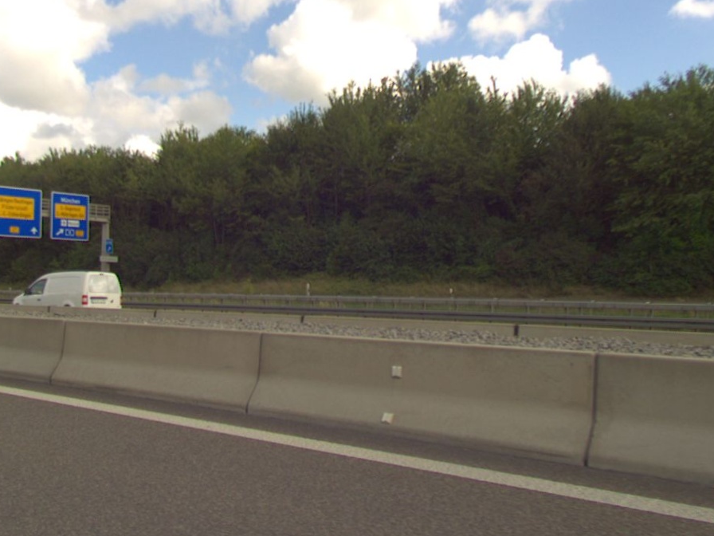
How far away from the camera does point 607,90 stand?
5411cm

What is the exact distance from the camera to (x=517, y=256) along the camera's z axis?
51.9 m

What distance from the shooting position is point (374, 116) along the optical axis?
67.4 metres

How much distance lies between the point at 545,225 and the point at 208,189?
29770 millimetres

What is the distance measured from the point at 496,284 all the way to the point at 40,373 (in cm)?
4383

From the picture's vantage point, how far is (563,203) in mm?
49362

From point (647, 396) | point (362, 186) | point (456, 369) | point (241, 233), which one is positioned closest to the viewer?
point (647, 396)

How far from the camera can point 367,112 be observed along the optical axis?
64179 mm

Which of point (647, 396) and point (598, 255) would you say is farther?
point (598, 255)

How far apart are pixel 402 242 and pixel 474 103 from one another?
1141 centimetres

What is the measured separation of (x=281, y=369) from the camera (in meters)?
8.14

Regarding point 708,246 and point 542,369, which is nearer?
point 542,369

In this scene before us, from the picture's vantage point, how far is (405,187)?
58.9 meters

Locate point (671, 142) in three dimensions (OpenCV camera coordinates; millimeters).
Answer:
(17180, -6767, 45891)

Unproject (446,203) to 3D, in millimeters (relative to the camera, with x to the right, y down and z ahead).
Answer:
(5923, -4211, 54516)

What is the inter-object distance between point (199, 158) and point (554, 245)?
34593 mm

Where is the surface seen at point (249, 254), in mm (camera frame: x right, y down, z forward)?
(-9034, -1060, 65890)

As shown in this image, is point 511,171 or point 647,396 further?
point 511,171

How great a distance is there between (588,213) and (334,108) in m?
22.8

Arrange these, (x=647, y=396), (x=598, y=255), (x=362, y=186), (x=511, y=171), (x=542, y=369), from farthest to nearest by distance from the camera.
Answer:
(x=362, y=186)
(x=511, y=171)
(x=598, y=255)
(x=542, y=369)
(x=647, y=396)

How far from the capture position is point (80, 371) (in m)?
9.85

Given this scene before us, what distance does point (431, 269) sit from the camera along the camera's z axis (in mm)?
55787

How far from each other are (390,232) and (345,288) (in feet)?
19.1
